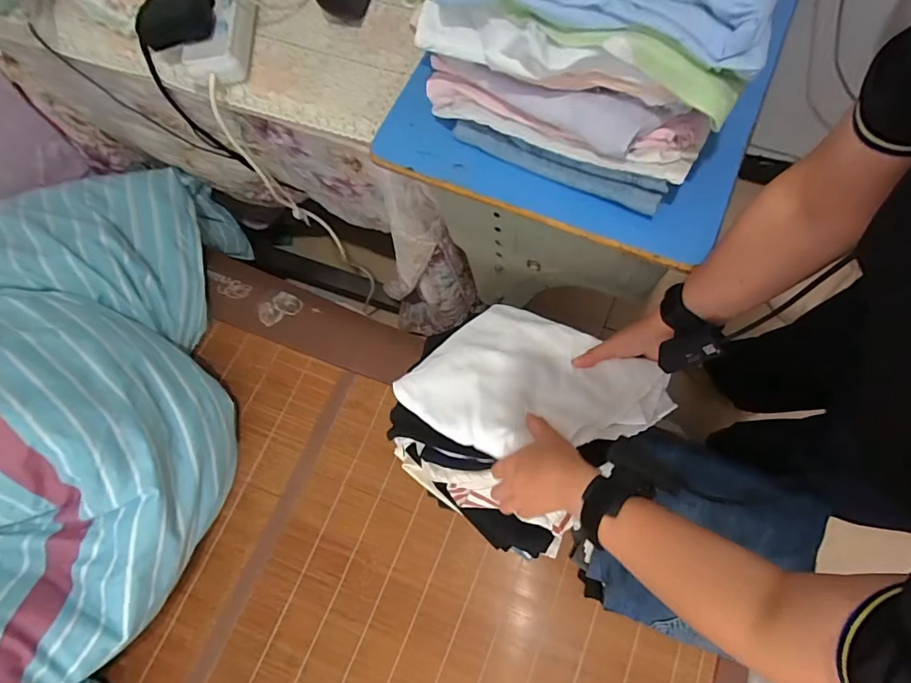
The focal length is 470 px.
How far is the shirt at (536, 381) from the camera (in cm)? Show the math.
Edges: (393, 384), (673, 407)
Physical span ≈ 33.9 cm
Span in the image = √((673 − 393)² + (407 − 384)²) = 281 px
Distance from the camera = focal length × physical span / span in the image = 470 × 33.9 / 281 = 56.7 cm
